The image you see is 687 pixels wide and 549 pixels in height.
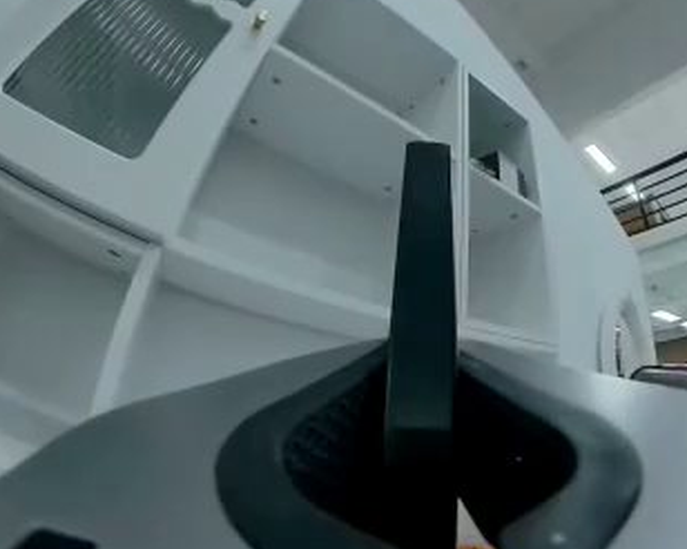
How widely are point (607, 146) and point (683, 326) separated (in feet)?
12.037

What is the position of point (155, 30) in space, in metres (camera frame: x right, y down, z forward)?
(-0.253, -0.281, 0.335)

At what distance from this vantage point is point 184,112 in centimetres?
34.1

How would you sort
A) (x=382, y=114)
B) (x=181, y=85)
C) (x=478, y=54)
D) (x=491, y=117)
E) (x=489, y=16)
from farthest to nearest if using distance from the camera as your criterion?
(x=489, y=16), (x=478, y=54), (x=491, y=117), (x=382, y=114), (x=181, y=85)

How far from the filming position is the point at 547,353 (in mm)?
612

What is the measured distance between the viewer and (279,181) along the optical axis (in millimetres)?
658

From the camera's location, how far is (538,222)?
693mm

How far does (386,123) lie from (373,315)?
314mm

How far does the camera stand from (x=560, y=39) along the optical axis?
2917mm

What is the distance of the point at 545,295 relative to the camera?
64.2cm

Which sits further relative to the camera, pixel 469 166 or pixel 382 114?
pixel 469 166

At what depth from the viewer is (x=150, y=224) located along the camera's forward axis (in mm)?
317

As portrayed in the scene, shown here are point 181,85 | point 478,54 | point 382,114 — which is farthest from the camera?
point 478,54

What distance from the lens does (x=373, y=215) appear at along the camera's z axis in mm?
752

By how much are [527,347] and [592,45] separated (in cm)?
457.5

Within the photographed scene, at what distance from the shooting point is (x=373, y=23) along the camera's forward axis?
2.017 feet

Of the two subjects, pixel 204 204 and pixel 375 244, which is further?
pixel 375 244

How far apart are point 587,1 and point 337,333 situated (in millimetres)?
4542

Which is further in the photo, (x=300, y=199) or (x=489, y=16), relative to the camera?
(x=489, y=16)

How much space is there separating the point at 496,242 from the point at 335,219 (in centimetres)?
41.3

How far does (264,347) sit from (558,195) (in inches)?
55.05

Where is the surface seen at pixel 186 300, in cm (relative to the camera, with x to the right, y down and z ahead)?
(-24.9, 4.7, 54.6)

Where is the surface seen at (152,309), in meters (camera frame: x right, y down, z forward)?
(-0.292, 0.063, 0.520)
